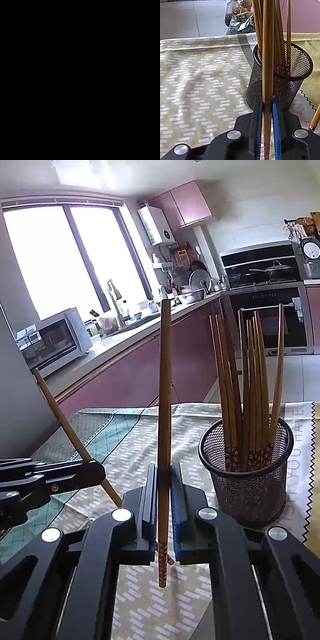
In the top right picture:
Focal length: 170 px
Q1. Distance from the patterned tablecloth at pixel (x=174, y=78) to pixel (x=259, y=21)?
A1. ~0.201 metres

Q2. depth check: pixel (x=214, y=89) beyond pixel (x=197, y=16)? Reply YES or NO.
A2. NO

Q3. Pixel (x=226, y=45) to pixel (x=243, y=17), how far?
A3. ~1.183 metres

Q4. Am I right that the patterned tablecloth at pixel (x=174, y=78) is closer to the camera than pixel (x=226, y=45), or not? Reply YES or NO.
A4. YES

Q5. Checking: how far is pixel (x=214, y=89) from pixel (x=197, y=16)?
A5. ~1.864 metres

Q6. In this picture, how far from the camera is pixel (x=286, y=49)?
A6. ~0.263 metres

